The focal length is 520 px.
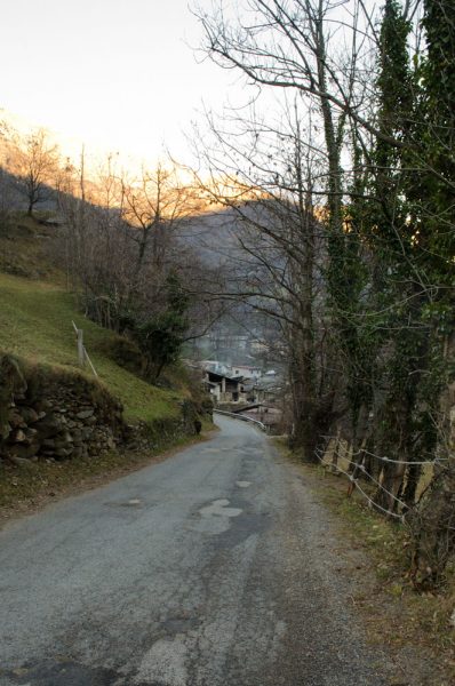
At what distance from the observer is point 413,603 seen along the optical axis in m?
4.54

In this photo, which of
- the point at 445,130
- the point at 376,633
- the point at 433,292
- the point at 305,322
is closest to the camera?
the point at 376,633

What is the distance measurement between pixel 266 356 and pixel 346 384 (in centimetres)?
1486

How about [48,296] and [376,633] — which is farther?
[48,296]

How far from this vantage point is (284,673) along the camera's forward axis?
11.4 feet

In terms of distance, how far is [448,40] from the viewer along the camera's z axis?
19.9ft

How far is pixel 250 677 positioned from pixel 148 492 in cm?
702

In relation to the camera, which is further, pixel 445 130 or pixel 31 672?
pixel 445 130

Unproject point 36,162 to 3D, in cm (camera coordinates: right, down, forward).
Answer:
(-1757, -1652, 4806)

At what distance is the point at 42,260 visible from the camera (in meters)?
41.7

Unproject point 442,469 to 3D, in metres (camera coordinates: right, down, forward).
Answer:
(2.01, 1.18, 4.88)

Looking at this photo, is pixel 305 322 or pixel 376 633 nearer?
pixel 376 633

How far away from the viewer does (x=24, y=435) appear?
33.1 ft

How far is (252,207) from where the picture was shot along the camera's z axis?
15.3 m

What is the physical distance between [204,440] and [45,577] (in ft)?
66.9

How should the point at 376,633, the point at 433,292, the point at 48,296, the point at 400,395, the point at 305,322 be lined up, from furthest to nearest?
the point at 48,296 > the point at 305,322 > the point at 400,395 > the point at 433,292 > the point at 376,633

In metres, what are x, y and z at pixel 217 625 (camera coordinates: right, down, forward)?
(-0.08, 2.25, 4.16)

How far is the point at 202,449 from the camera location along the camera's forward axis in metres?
20.5

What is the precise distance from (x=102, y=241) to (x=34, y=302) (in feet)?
17.9

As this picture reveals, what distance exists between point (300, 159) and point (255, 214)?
356cm

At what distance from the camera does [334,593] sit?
4.92 metres

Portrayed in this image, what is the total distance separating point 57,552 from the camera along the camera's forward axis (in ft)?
19.7

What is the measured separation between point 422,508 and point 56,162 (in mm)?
51933
